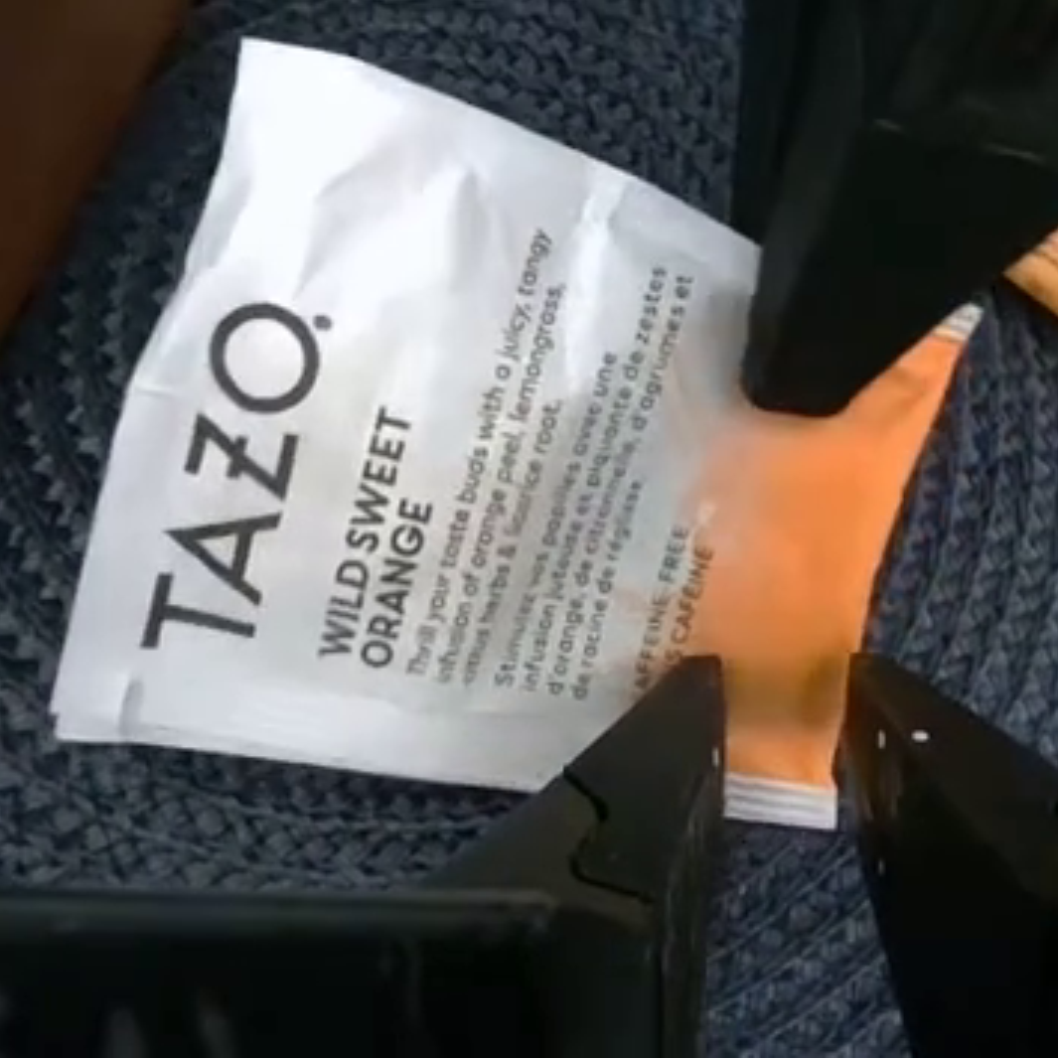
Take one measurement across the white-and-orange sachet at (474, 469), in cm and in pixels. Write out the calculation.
True span ≈ 8.7 cm
Edges: (132, 377), (872, 576)
Span in the image = √((872 - 132)² + (576 - 377)²) = 766 px
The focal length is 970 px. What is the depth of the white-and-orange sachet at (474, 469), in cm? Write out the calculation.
Depth = focal length × true span / span in the image = 970 × 8.7 / 766 = 11.0 cm
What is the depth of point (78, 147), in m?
0.114
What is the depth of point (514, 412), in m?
0.106
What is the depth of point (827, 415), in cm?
10.9
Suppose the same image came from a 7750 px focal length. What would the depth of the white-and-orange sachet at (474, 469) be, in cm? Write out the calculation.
Depth = focal length × true span / span in the image = 7750 × 8.7 / 766 = 88.0 cm
